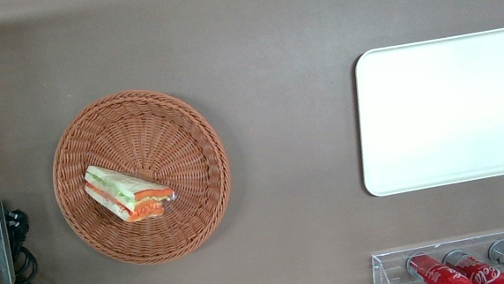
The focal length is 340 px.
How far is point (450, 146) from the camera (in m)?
0.640
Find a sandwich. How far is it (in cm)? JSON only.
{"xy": [135, 199], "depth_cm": 51.9}
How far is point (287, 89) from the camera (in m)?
0.605
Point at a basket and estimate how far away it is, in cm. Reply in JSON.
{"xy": [149, 136], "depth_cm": 60.2}
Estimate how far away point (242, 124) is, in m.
0.613
